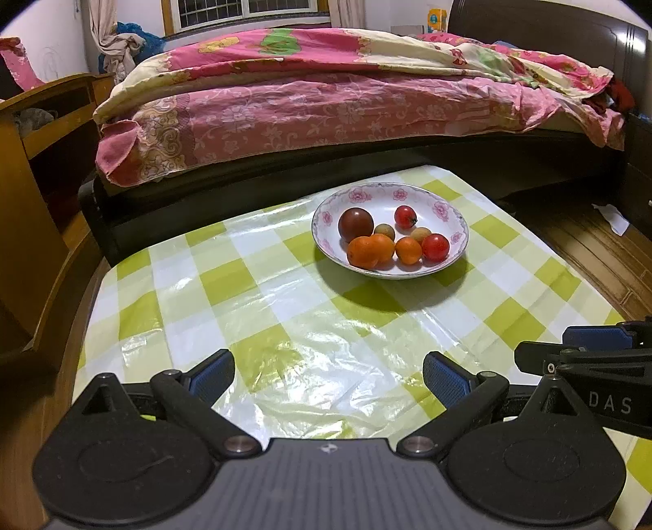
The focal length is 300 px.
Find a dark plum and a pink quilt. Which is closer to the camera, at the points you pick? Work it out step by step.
Dark plum: pixel (355, 224), depth: about 32.6 cm
Pink quilt: pixel (326, 94), depth: about 37.4 cm
Depths: 32.6 < 37.4
Answer: dark plum
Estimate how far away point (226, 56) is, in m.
0.368
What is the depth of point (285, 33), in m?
0.390
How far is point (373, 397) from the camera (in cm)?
22.8
